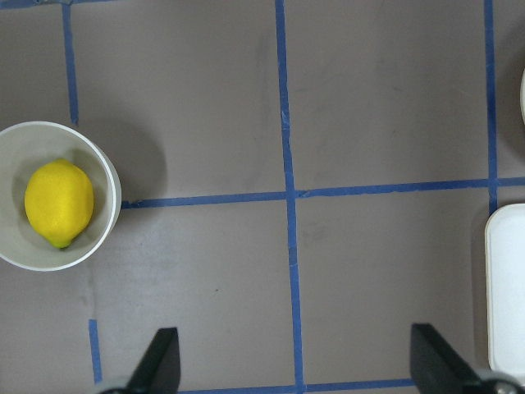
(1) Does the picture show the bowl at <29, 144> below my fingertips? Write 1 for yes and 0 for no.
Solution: 0.
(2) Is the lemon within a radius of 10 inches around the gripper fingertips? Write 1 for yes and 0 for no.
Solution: 0
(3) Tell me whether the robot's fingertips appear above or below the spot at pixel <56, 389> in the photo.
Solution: The robot's fingertips appear above the spot at pixel <56, 389> in the photo.
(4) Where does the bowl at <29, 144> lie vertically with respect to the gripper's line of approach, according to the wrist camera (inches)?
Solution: That's 3.4 inches up, gripper frame.
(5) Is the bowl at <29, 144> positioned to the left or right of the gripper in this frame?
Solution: That's left.
